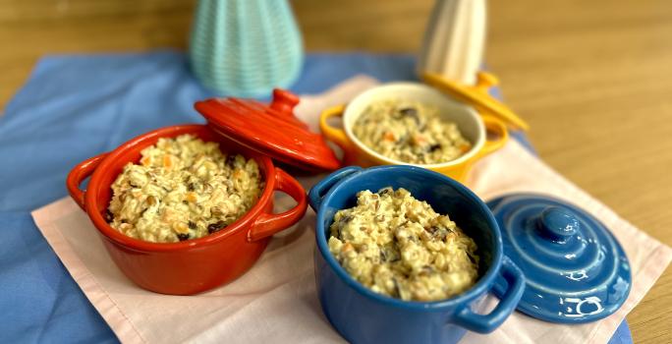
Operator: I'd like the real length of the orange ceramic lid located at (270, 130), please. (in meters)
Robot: around 0.10m
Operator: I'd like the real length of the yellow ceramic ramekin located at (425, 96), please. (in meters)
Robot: around 0.14m
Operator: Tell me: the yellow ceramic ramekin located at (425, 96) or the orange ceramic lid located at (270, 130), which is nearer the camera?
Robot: the orange ceramic lid
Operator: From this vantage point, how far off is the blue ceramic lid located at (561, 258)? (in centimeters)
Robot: around 45cm
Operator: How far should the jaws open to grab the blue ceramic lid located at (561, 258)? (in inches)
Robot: around 4in
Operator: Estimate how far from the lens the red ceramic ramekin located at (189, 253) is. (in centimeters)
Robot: around 41cm
